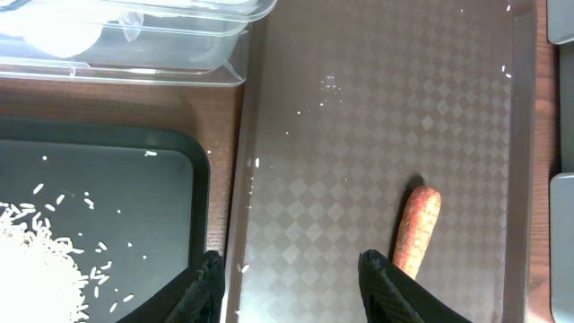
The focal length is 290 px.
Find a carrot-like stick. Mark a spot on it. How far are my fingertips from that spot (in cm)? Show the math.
Where the fingertips would meet: pixel (286, 265), depth ≈ 9.5 cm
Carrot-like stick: pixel (423, 202), depth ≈ 24.5 cm
Forward = object depth − fingertip depth = 24.5 − 9.5 = 15.0 cm
Right of the fingertips ≈ 11.4 cm
Down from the fingertips ≈ 0.0 cm
Total distance = √(forward² + right² + down²) = √(15.0² + 11.4² + 0.0²) = 18.8 cm
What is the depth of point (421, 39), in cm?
28.0
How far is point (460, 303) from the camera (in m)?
0.282
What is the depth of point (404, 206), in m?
0.266
